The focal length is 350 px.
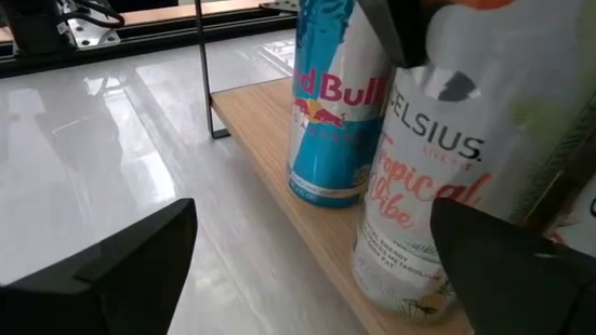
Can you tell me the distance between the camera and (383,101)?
164 millimetres

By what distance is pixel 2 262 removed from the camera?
0.702 feet

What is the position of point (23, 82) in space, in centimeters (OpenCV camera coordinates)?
(-32.2, -9.9, 38.7)

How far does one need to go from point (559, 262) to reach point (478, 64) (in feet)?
0.17

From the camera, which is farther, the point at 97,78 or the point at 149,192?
the point at 97,78

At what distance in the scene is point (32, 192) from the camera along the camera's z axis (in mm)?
261

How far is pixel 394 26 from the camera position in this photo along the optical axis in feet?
0.30

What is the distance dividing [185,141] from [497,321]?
29.0 cm

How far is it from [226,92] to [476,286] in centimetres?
25.9

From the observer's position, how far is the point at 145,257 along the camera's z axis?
7.4 cm

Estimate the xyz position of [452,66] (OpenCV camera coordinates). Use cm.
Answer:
(4.2, -2.7, 9.5)

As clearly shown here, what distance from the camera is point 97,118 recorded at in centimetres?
34.2

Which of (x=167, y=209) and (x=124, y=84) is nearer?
(x=167, y=209)

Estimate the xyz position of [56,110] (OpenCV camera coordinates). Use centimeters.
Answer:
(-25.1, -5.9, 34.7)

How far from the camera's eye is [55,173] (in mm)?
278

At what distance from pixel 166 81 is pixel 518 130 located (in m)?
0.39

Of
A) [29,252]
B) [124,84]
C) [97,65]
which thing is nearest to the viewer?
[29,252]

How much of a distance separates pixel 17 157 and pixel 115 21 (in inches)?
10.90

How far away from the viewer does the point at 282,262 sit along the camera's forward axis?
0.755ft

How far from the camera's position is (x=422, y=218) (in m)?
0.13

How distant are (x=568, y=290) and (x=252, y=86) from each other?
0.28 meters

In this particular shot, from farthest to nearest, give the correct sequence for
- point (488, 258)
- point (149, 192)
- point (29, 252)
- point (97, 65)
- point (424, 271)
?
1. point (97, 65)
2. point (149, 192)
3. point (29, 252)
4. point (424, 271)
5. point (488, 258)

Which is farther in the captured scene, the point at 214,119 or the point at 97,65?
the point at 97,65
